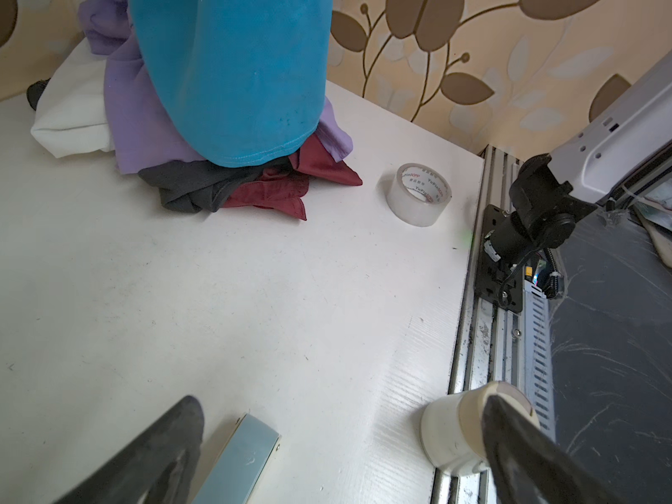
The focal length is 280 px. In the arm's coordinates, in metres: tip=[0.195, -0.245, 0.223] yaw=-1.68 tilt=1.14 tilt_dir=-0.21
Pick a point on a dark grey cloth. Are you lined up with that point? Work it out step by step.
Dark grey cloth: at (195, 184)
Where the gripper would land if lowered vertically: (293, 459)
Offset right in the picture ≈ -0.151 m
Offset up in the picture ≈ 0.257 m
Picture right, in the arm's axes = (cos(yaw), sin(yaw)) = (cos(-1.68), sin(-1.68)) = (-0.109, -0.994)
Picture up, in the arm's axes = (-sin(yaw), cos(yaw)) = (0.994, -0.109)
Move = offset right × picture right + offset up × picture up = -0.151 × (-0.109, -0.994) + 0.257 × (0.994, -0.109) = (0.272, 0.122) m
Goal = tip + move = (0.195, -0.245) + (0.272, 0.122) = (0.467, -0.123) m
Length of the move = √(0.272² + 0.122²) = 0.298 m
Lined up (within 0.02 m)? 0.298 ≥ 0.02, so no
